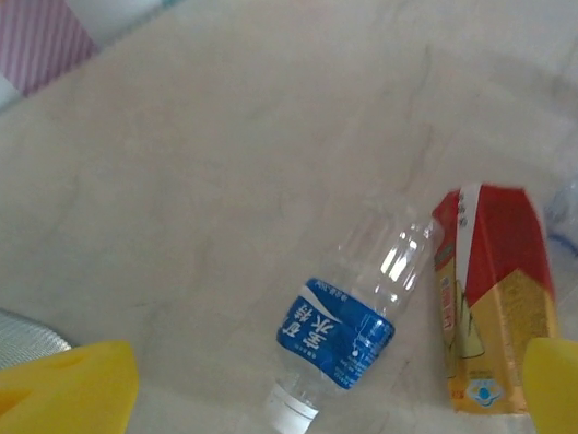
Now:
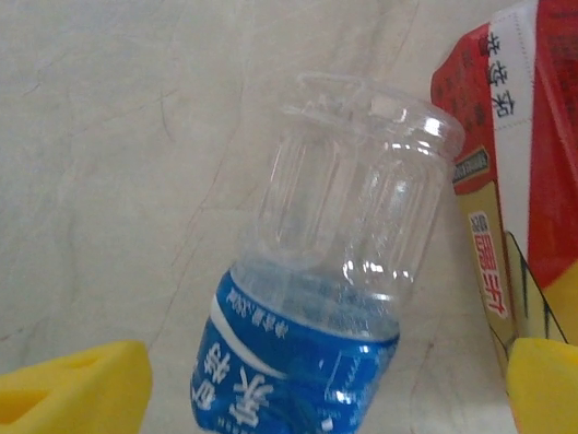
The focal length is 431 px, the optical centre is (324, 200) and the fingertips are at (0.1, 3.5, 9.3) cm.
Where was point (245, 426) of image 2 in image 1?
[311, 348]
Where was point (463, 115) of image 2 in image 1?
[444, 226]
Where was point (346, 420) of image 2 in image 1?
[364, 356]
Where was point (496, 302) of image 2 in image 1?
[448, 322]
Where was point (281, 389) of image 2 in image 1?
[336, 329]
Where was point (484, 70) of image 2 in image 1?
[456, 207]
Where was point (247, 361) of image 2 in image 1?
[322, 312]
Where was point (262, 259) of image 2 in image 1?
[338, 267]
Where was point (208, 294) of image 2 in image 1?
[282, 303]
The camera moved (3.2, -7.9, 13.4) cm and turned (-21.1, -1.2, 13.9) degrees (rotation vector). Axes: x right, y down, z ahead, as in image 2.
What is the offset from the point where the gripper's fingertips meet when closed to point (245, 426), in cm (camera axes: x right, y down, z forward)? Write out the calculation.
Same point in image 1: (311, 348)
Lens distortion: small
Corrected for the turn = (311, 348) rotated by (21.1, 1.2, -13.9) degrees = (336, 183)
Parallax in y = 183 - 426 = -243 px
Pixels from centre = 183 - 200 = -17 px
Depth = (focal length * move down - pixels from centre * move ahead) / parallax = (431 * (-7.9) - (-17) * 13.4) / (-243) = (-3404.9 - (-227.8)) / (-243) = -3177.1 / (-243) = 13.1 cm
Right of the camera = (x - centre x) * depth / focal length = (245 - 324) * 13.1 / 431 = -2.4 cm
Down from the camera = (y - centre y) * depth / focal length = (426 - 200) * 13.1 / 431 = 6.9 cm
Offset = (right, down, depth) - fingertips = (-2.4, 6.9, 13.1) - (0.1, 3.5, 9.3) = (-2.5, 3.4, 3.8) cm
Between the fingers? no
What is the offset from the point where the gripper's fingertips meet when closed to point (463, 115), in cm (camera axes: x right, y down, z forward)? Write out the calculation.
Same point in image 1: (444, 226)
Lens distortion: small
Corrected for the turn = (444, 226) rotated by (21.1, 1.2, -13.9) degrees = (444, 30)
Parallax in y = 30 - 115 = -85 px
Pixels from centre = 30 - 200 = -170 px
Depth = (focal length * move down - pixels from centre * move ahead) / parallax = (431 * (-7.9) - (-170) * 13.4) / (-85) = (-3404.9 - (-2278)) / (-85) = -1126.9 / (-85) = 13.3 cm
Right of the camera = (x - centre x) * depth / focal length = (463 - 324) * 13.3 / 431 = 4.3 cm
Down from the camera = (y - centre y) * depth / focal length = (115 - 200) * 13.3 / 431 = -2.6 cm
Offset = (right, down, depth) - fingertips = (4.3, -2.6, 13.3) - (0.1, 3.5, 9.3) = (4.2, -6.1, 4.0) cm
Between the fingers? no
